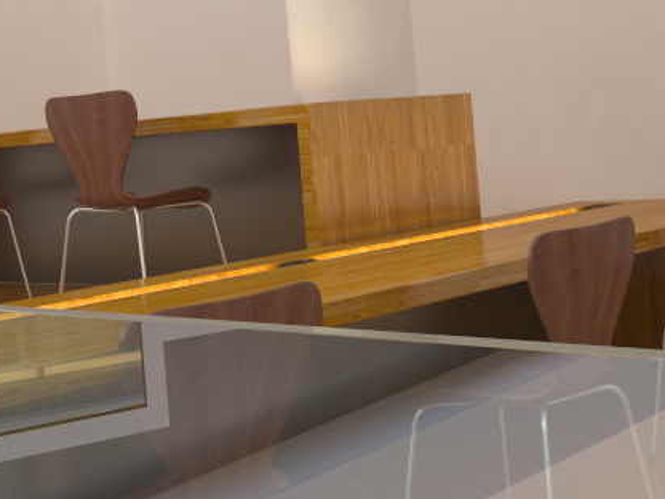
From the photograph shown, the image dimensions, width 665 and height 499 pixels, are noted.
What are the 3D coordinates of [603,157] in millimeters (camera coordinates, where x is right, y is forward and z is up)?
(1138, 6058, 392)

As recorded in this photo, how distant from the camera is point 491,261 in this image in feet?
10.0

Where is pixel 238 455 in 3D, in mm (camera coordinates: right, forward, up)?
(-74, 1129, -160)

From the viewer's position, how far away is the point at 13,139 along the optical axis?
456cm

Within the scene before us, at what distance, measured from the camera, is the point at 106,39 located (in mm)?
7956

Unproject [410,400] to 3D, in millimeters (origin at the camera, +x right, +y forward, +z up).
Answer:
(53, 996, -103)

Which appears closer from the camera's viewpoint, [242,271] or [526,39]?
[242,271]

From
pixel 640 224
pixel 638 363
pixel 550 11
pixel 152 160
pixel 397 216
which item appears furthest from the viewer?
pixel 550 11

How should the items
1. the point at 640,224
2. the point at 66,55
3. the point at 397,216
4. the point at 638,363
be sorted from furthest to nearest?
the point at 66,55, the point at 397,216, the point at 640,224, the point at 638,363

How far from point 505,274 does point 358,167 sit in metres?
0.96

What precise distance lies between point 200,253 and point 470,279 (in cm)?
230

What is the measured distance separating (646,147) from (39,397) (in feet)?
16.1

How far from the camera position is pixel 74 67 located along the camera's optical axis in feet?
25.6

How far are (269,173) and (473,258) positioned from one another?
179cm

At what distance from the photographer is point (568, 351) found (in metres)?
0.90

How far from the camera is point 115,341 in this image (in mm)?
1225

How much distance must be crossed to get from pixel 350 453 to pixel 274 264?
235 cm

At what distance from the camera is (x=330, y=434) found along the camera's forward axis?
1055 millimetres

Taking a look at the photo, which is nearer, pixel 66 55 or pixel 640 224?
pixel 640 224

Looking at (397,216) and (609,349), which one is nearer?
(609,349)

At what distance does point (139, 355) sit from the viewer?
1204 mm

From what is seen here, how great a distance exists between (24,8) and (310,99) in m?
3.29

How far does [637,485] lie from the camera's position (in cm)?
88
